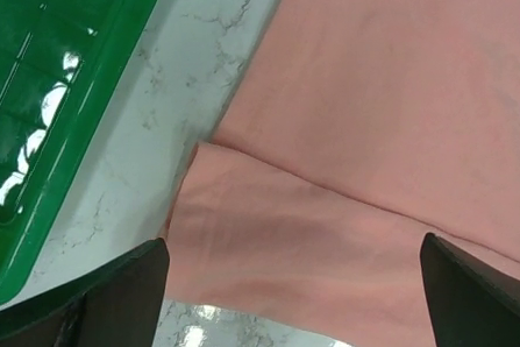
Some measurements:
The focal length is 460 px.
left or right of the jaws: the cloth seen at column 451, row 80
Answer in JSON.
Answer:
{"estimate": "right"}
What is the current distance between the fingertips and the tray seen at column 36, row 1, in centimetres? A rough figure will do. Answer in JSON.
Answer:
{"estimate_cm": 19}
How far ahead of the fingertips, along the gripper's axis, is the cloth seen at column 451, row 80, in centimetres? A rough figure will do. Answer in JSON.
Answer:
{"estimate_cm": 18}
